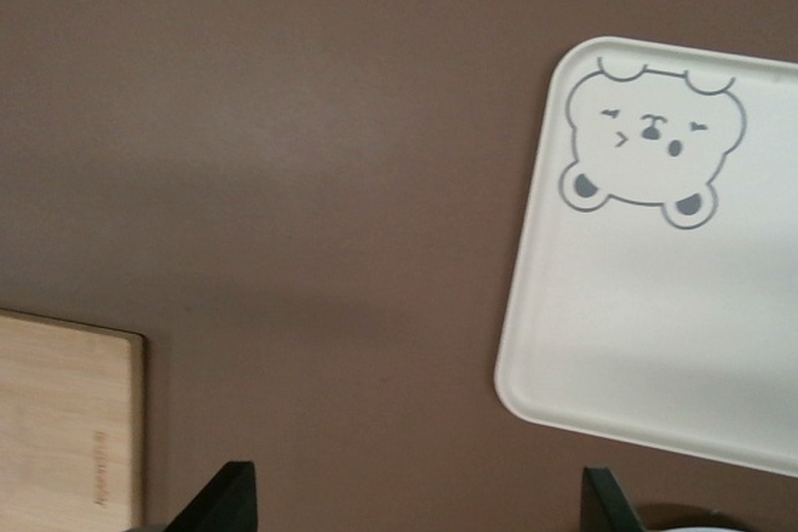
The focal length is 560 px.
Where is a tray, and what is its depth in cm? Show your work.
Pixel: (708, 304)
Endpoints: (696, 455), (768, 62)
Span in pixels = √((768 - 696)² + (455 - 62)²) = 400 px
Real span ≈ 27.0 cm
Depth = focal length · real span / span in pixels = 560 · 27.0 / 400 = 37.8 cm
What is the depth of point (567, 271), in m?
0.388
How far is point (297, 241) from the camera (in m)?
0.414
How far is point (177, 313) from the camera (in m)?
0.438
